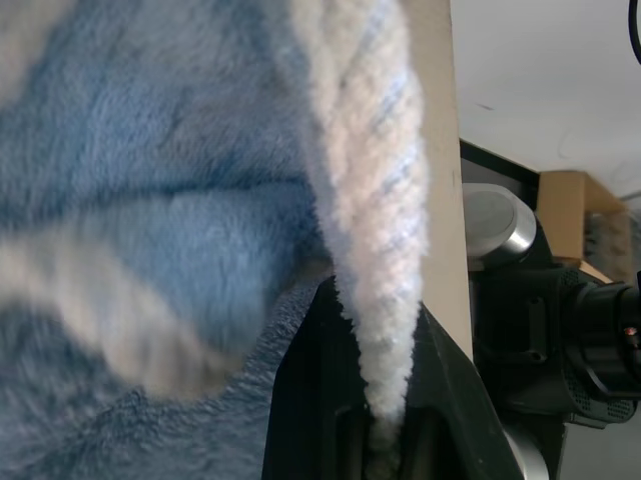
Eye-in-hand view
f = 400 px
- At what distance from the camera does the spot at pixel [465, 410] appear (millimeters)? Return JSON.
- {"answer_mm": 59}
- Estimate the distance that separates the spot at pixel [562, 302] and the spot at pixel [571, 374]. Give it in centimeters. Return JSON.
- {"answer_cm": 4.8}
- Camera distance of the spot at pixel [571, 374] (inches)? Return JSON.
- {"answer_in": 10.1}
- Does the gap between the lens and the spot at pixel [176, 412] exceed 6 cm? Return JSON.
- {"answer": true}
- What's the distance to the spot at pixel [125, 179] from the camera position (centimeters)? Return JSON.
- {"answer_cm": 7.3}
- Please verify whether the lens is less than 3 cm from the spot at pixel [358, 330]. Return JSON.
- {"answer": false}
